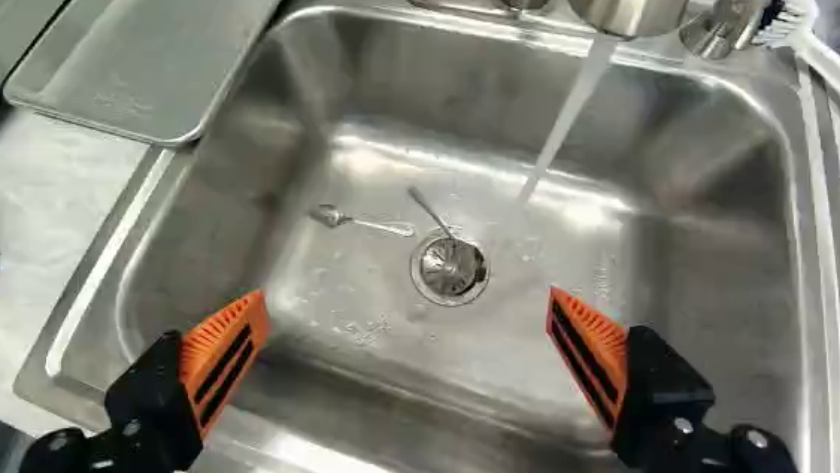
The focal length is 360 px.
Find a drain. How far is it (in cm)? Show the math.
Location: (448, 267)
Opposite edges: (414, 253), (484, 288)
Span in the image = sqrt((484 - 414)**2 + (288 - 253)**2) = 78 px
Physical span ~ 11.0 cm
Depth = focal length * physical span / span in the image = 360 * 11.0 / 78 = 50.8 cm
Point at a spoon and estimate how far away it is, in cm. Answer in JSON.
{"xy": [326, 215], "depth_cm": 53.3}
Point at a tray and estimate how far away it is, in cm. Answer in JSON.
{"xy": [140, 55], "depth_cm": 38.3}
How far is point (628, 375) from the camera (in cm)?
11.6
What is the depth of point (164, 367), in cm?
11.5
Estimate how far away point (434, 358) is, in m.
0.474
